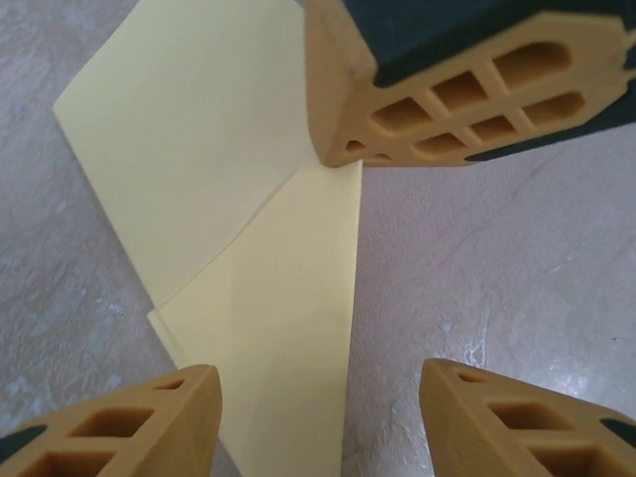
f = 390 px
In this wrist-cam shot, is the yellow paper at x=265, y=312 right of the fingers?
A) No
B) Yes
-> A
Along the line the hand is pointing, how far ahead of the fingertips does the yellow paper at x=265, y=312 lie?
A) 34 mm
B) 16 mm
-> A
